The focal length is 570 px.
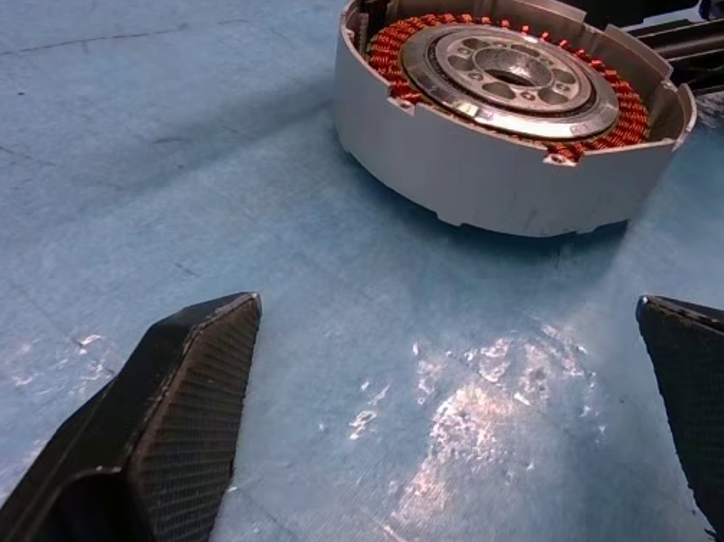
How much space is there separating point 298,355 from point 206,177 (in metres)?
0.06

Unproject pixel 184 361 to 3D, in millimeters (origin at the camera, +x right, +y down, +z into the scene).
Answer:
(-23, 12, 76)

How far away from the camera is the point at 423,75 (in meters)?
0.14

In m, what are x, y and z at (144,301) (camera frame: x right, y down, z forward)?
(-0.042, 0.006, 0.113)

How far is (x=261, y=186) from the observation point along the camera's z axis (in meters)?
0.14

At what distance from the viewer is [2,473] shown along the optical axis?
8.8 cm

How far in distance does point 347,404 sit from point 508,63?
4.00 inches

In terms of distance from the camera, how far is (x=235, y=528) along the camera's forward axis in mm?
87

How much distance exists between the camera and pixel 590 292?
0.439 feet

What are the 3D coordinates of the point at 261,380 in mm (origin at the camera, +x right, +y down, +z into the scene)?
(-18, 20, 105)

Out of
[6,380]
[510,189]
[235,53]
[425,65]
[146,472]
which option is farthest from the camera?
[235,53]

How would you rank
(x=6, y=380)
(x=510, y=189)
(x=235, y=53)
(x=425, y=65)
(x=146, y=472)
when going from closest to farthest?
1. (x=146, y=472)
2. (x=6, y=380)
3. (x=510, y=189)
4. (x=425, y=65)
5. (x=235, y=53)

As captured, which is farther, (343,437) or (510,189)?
(510,189)

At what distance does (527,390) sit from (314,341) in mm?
43

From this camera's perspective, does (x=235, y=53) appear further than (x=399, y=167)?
Yes

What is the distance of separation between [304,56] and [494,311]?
0.383ft

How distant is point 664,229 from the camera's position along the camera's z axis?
0.16 meters

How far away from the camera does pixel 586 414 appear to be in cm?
11.0

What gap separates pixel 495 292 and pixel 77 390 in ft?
0.28

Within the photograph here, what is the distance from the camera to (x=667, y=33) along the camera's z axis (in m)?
0.18

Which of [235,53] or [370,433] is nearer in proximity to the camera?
[370,433]

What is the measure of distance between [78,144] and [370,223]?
0.242 feet

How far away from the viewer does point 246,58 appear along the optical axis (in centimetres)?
18.5
